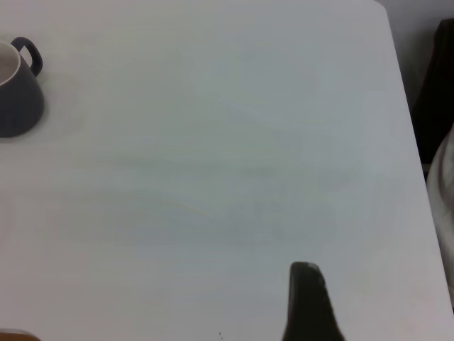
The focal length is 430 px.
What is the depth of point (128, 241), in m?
0.474
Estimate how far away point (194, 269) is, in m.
0.461
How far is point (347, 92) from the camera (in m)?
0.579
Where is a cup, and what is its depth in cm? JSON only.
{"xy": [21, 94], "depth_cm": 49.2}
